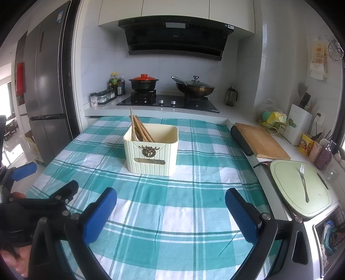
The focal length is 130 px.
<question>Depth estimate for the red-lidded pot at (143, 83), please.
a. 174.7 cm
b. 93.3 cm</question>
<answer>b.</answer>
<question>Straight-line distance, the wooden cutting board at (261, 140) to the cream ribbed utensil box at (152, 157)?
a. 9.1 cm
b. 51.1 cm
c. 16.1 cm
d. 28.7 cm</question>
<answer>b.</answer>
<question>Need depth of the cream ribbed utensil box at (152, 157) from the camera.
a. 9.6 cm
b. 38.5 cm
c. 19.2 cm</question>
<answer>b.</answer>
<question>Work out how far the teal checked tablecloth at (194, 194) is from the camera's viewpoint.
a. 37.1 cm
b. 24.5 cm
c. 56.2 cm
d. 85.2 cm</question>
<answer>a.</answer>
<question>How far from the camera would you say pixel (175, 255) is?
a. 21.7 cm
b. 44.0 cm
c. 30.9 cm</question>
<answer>a.</answer>
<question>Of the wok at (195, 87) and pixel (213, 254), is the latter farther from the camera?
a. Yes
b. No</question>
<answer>b.</answer>
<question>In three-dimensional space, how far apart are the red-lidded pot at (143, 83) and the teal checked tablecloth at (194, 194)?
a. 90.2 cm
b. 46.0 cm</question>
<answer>a.</answer>
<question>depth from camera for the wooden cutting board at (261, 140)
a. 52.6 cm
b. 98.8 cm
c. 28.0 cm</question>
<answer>a.</answer>
